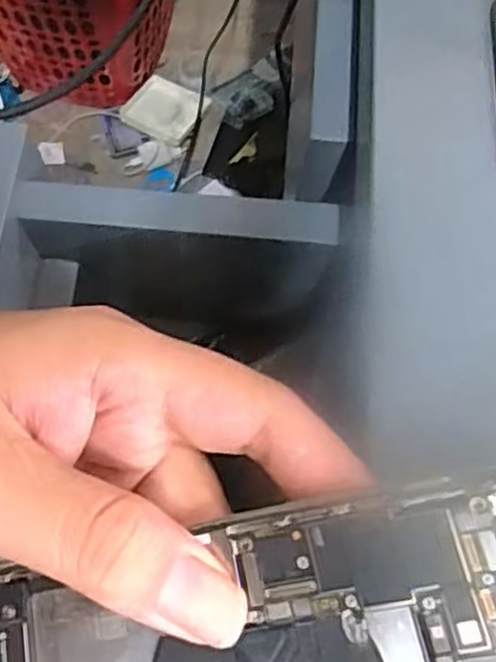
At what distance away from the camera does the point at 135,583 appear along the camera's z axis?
0.17m

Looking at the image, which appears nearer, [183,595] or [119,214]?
[183,595]

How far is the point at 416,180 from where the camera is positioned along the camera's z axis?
22.9cm

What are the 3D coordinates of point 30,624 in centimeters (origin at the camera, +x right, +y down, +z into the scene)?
(-5.6, 7.2, 18.7)

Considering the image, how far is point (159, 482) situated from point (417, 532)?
0.06m

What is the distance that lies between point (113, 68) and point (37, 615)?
890 mm

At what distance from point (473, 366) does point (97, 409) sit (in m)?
0.11

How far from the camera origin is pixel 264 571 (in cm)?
17.7

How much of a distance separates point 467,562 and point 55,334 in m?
0.10

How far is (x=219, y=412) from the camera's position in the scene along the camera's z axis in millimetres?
179

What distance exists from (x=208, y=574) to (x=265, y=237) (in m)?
0.14

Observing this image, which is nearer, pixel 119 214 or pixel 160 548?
pixel 160 548

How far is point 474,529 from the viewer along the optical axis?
0.17m

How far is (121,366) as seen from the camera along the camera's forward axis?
0.574 feet

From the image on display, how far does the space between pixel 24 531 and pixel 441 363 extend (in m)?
0.12

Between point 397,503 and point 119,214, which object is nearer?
point 397,503

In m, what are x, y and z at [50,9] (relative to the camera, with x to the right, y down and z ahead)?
(-0.242, -0.393, 0.816)

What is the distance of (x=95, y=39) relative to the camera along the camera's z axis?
86.8 centimetres

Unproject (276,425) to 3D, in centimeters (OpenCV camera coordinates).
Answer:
(0.6, 2.2, 18.0)

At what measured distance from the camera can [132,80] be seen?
1006mm

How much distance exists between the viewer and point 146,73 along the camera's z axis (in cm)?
103.0
